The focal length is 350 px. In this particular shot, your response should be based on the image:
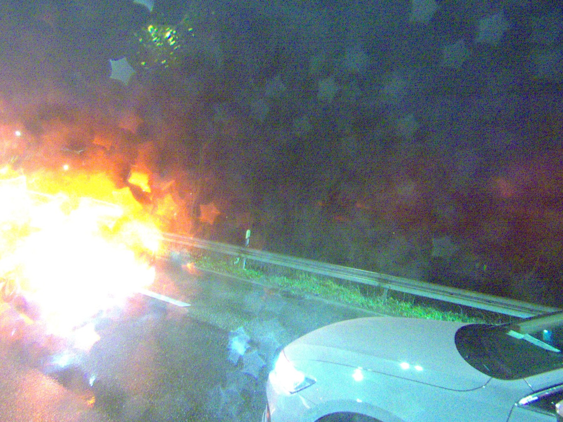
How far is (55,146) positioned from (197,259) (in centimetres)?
2872

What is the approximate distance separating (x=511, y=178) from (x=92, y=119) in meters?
36.8

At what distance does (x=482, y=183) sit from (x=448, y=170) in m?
13.2

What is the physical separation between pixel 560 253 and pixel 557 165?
296 centimetres

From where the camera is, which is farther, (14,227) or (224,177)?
(224,177)

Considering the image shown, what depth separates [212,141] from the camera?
51.5ft

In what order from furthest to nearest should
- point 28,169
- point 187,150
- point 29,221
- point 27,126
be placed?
point 27,126, point 28,169, point 187,150, point 29,221

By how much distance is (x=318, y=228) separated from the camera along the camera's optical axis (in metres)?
15.2

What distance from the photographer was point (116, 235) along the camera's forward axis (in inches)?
181

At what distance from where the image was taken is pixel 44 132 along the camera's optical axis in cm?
3293

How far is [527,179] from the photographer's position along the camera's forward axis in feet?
45.0

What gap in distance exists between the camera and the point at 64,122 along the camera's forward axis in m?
33.8

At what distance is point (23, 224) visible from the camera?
444 centimetres

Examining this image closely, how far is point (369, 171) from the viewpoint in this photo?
42.5ft

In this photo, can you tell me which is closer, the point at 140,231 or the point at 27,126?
the point at 140,231

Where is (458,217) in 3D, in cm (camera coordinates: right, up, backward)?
(1203, -43, -2427)

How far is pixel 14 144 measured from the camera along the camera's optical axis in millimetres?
32341

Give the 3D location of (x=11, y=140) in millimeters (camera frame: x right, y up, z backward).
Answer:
(-25689, 6443, -31993)

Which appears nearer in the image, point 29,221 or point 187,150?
point 29,221

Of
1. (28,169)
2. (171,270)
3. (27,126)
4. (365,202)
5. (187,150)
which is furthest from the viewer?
(27,126)

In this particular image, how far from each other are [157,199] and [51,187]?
904 centimetres

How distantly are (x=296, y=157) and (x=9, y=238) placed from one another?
11983 millimetres

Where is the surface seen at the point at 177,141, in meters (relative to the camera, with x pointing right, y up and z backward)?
(-4.86, 3.13, -16.04)
